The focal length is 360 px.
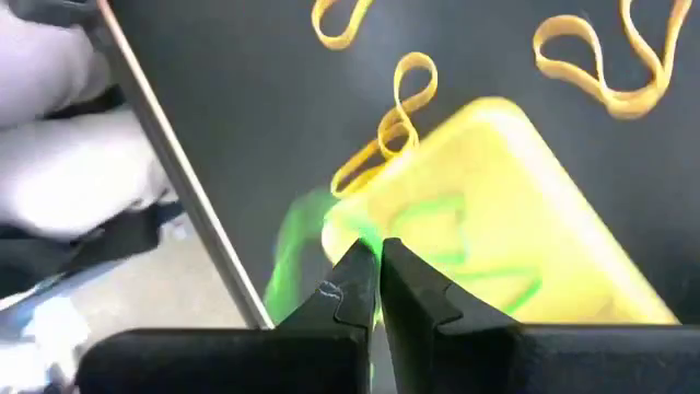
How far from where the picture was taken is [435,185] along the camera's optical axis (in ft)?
0.817

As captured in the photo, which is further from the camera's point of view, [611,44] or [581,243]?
[581,243]

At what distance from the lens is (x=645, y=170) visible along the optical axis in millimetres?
218

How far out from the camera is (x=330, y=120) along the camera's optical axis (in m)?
0.259

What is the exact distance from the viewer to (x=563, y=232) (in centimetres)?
23.7

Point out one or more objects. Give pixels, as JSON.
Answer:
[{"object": "green rubber band", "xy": [287, 252]}]

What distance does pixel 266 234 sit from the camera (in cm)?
29.8

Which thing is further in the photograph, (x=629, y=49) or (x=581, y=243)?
(x=581, y=243)

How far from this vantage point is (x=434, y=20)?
22.5 centimetres

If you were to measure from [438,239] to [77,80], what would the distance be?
320 millimetres

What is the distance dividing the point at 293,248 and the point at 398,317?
223 millimetres

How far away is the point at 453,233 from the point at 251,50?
19.7cm

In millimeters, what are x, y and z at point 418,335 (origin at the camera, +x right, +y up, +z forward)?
(13, -26, 66)

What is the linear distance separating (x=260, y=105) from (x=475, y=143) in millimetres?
157

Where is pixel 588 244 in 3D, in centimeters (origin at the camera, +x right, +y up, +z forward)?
(16.1, -3.4, 23.6)

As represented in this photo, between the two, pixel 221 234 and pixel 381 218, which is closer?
pixel 381 218

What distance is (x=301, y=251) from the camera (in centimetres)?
29.4

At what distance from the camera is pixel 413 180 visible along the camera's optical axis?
252 millimetres
